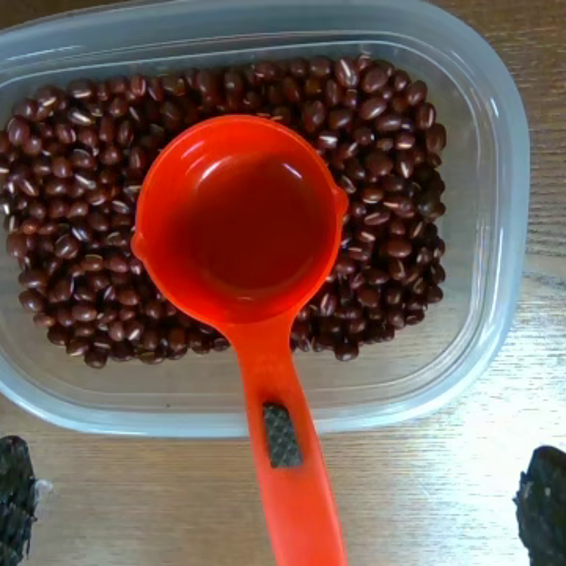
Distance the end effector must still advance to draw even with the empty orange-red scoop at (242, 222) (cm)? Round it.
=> about 7 cm
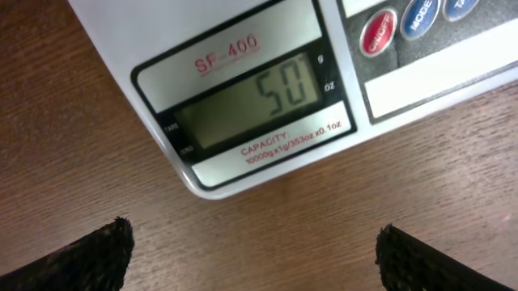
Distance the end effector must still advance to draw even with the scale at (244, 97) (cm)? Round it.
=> about 2 cm
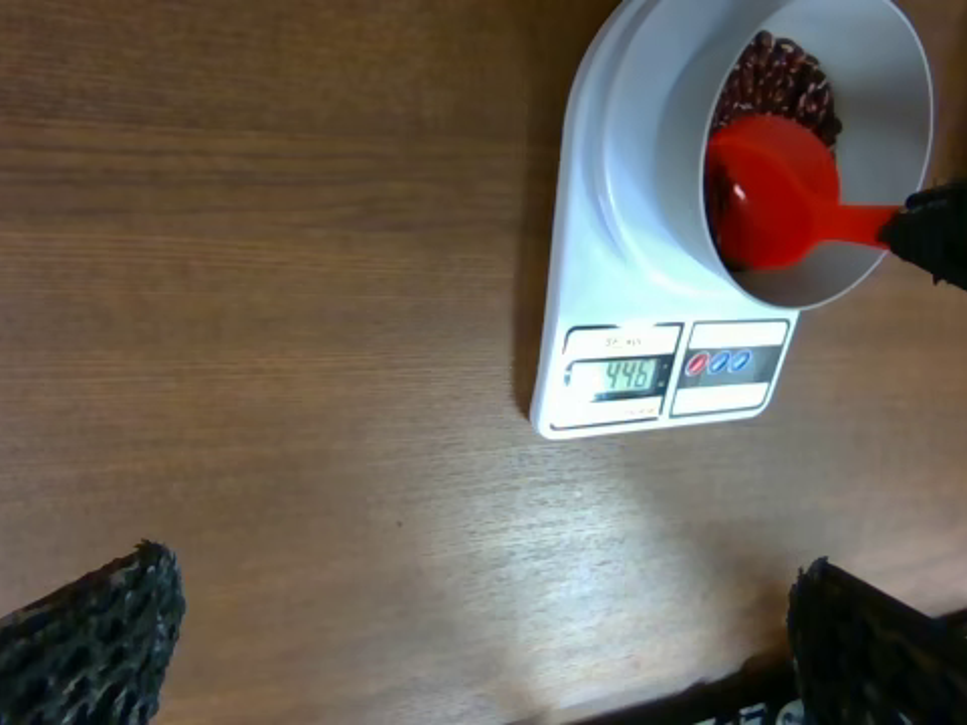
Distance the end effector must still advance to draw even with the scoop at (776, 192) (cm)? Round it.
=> about 17 cm
